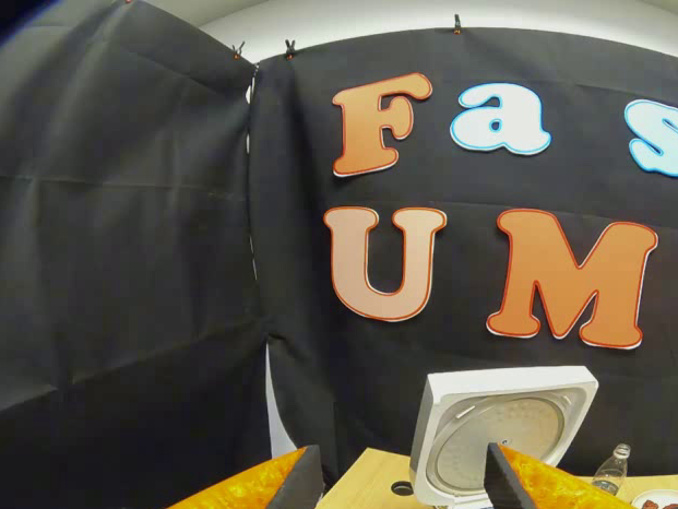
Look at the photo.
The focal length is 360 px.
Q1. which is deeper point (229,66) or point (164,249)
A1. Point (229,66).

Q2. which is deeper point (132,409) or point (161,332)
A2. Point (161,332).

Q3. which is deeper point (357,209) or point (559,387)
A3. Point (357,209).

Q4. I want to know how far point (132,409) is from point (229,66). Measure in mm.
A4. About 1058 millimetres.

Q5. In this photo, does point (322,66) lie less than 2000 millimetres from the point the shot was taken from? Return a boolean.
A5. True

